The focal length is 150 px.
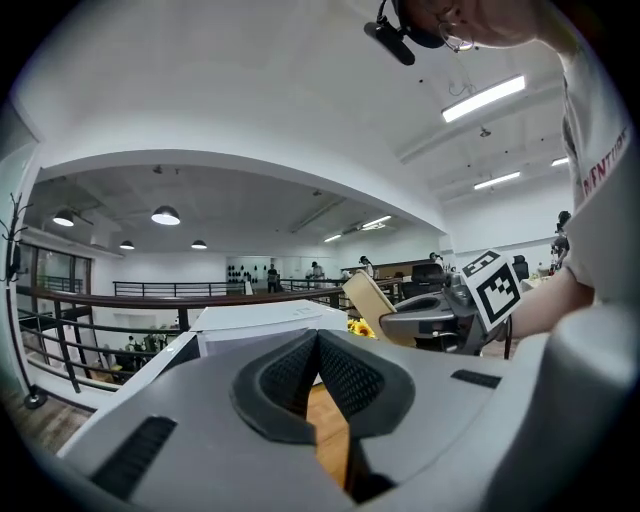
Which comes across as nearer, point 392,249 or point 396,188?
point 396,188

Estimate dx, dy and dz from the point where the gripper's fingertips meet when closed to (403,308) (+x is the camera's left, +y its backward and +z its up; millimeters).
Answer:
(-129, -106, -30)

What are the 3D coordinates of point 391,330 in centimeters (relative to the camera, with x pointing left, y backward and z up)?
(-10.1, -18.3, -10.2)

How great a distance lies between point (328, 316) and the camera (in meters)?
0.430

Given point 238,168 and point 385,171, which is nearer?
point 238,168

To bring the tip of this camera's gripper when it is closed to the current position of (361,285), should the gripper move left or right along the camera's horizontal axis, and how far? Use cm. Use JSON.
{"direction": "right", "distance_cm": 6.2}

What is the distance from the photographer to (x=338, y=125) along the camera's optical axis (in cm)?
169.4

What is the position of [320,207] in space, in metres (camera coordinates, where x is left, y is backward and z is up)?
(-0.084, -4.643, 1.556)

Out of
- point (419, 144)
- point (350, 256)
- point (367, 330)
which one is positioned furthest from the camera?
point (350, 256)

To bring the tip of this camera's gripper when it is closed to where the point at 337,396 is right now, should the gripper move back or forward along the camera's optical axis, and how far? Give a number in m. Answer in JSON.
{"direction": "back", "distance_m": 0.038}

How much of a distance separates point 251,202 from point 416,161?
423.4 centimetres

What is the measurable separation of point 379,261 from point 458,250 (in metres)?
2.638

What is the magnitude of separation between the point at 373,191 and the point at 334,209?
2.776 m

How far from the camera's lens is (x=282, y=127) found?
1.266m

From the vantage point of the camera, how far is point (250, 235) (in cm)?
529.5

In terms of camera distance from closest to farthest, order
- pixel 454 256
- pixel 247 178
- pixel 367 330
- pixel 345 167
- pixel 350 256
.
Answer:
pixel 367 330
pixel 345 167
pixel 247 178
pixel 454 256
pixel 350 256

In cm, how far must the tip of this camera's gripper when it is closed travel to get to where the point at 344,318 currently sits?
36.5

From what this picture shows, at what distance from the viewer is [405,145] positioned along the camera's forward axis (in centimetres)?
228.0

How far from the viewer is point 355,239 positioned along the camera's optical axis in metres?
5.996

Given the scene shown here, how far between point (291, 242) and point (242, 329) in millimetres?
5760

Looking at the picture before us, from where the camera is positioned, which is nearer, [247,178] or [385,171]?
[385,171]

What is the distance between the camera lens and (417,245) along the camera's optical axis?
4.419m

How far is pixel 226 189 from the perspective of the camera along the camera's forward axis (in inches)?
124.41

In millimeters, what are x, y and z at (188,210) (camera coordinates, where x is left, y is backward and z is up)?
(3915, -3640, 1396)

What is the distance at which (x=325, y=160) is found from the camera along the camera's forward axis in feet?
4.958

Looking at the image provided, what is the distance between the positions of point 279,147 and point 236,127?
0.452 m

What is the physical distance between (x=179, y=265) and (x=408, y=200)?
680.0 centimetres
